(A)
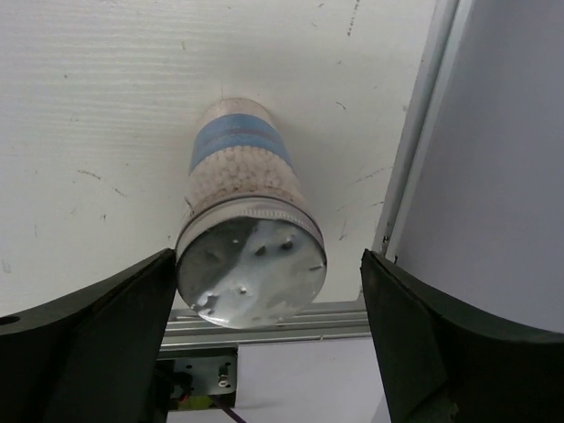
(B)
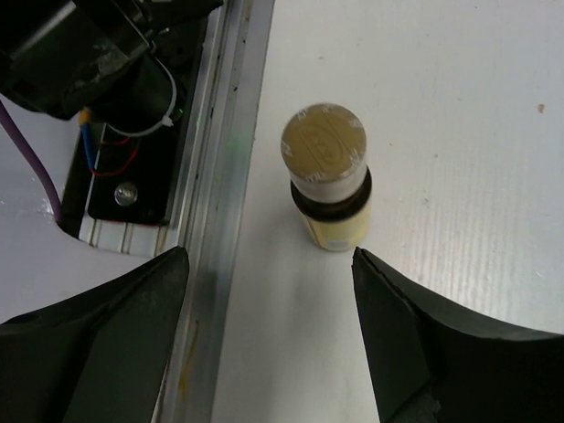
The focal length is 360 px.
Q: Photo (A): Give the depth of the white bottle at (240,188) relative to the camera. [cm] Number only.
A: 13.9
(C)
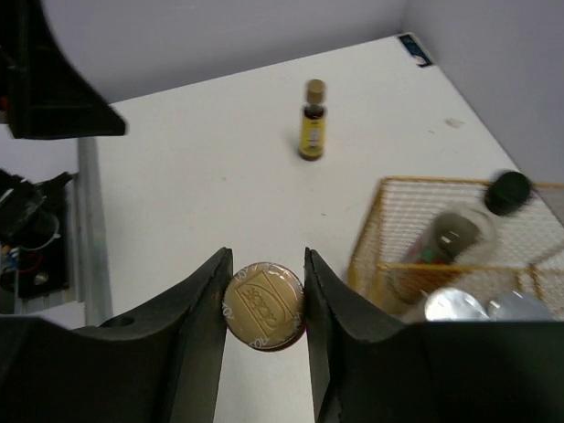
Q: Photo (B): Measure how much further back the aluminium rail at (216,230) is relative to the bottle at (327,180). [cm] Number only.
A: 16.4
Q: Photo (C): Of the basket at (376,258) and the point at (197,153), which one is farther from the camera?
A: point at (197,153)
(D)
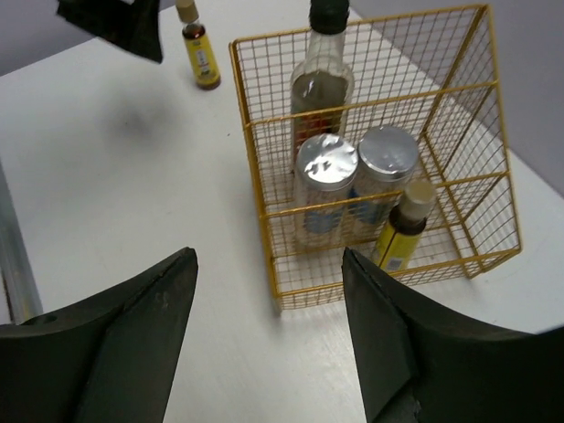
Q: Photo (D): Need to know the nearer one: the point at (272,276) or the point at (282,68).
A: point at (272,276)
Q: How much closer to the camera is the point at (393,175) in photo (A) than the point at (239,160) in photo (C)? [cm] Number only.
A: 34.4
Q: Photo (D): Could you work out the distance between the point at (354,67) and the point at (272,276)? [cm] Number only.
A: 42.4
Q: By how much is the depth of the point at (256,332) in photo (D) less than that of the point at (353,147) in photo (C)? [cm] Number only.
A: 20.2
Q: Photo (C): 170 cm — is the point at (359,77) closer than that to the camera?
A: yes
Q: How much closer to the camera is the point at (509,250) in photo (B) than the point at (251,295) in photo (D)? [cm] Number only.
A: 23.4
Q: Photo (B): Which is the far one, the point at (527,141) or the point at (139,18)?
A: point at (527,141)
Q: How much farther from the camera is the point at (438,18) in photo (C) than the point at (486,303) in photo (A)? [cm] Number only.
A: 44.7
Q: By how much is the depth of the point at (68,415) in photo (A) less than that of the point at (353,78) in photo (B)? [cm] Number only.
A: 20.7
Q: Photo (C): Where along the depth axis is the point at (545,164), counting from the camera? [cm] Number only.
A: 56.8
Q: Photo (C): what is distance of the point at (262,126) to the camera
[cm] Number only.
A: 67.8
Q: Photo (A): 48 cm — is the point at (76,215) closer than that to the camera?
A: yes
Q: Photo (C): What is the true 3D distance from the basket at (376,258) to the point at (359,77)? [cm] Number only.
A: 51.9
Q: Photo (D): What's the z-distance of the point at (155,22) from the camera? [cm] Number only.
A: 43.9
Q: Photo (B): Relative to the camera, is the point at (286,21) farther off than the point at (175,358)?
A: yes
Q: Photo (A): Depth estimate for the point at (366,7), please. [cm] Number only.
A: 22.4
